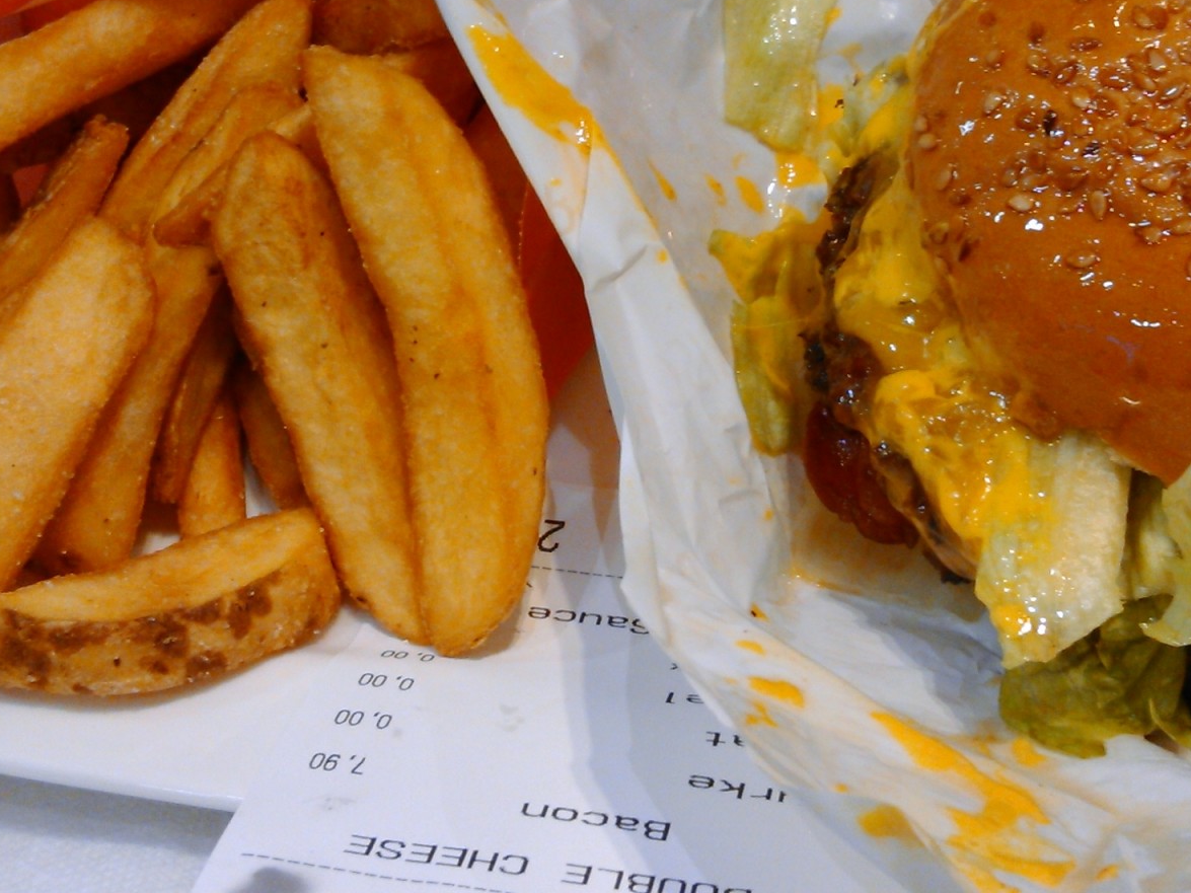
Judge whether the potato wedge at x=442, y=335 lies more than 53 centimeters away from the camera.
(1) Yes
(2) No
2
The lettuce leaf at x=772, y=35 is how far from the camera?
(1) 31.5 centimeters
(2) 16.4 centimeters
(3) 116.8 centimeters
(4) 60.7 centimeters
1
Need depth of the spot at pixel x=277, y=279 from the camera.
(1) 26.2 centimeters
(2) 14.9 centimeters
1
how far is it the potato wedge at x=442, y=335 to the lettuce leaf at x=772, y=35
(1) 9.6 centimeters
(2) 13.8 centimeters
1
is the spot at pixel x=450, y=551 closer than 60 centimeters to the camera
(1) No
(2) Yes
2
